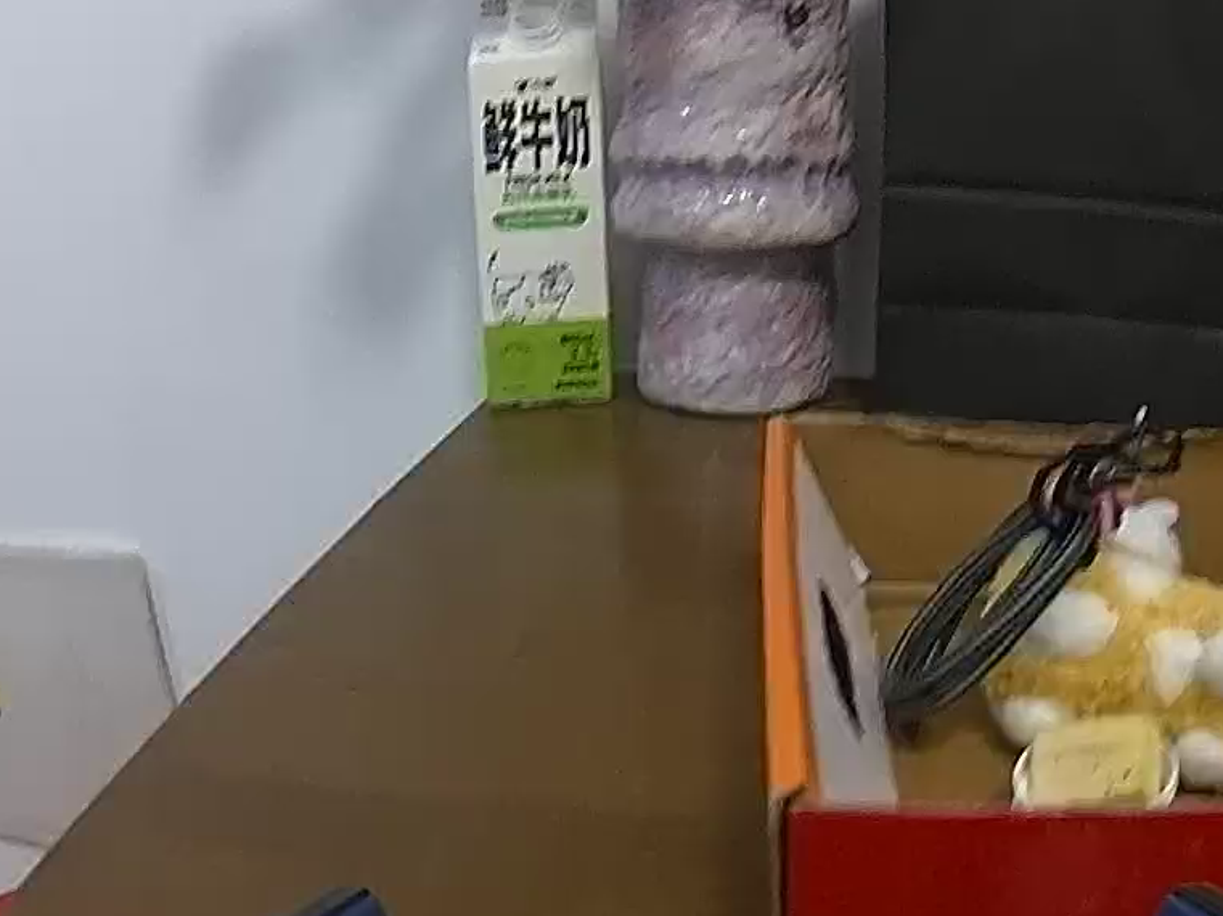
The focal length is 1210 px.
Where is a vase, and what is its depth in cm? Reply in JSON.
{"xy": [733, 137], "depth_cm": 57.0}
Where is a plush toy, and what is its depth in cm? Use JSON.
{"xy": [1135, 637], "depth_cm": 32.1}
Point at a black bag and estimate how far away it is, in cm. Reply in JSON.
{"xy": [1125, 36], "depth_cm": 54.0}
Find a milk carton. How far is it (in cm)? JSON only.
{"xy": [537, 100], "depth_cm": 59.9}
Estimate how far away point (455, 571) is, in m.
0.471
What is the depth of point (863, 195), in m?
0.662
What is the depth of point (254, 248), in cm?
75.4
